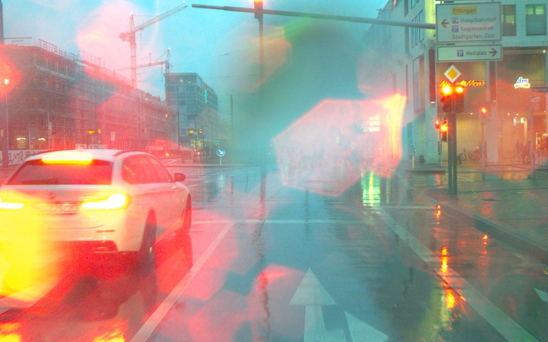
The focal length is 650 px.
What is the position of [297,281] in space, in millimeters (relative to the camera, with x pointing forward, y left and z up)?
(7488, -278, -1214)

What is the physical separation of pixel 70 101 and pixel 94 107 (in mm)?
278

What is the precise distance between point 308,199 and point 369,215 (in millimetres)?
6462

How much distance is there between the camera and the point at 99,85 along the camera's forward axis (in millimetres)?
7920

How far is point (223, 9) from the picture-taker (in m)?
20.2

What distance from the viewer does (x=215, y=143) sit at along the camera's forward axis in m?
49.5

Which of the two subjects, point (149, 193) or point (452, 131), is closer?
point (149, 193)

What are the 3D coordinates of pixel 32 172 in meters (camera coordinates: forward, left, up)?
(7.90, 2.85, -0.01)

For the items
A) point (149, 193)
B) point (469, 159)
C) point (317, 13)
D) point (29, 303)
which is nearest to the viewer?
point (29, 303)

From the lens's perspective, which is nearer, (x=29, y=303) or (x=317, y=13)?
(x=29, y=303)

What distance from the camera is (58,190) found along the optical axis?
25.8ft

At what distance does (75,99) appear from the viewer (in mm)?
7926

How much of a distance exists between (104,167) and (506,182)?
49.2 feet

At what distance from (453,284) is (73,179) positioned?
459cm

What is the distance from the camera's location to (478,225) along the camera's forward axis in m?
12.8

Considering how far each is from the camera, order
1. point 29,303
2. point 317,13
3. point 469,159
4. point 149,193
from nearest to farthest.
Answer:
point 29,303 < point 149,193 < point 317,13 < point 469,159

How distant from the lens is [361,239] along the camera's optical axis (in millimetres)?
66026

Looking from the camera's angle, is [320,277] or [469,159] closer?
[320,277]

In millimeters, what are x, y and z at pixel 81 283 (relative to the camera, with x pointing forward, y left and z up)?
(7731, 2219, -1248)

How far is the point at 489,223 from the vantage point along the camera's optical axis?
1207 centimetres

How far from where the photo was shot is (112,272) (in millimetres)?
7800

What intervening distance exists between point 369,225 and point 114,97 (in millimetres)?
59708

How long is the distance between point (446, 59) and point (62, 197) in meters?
14.8
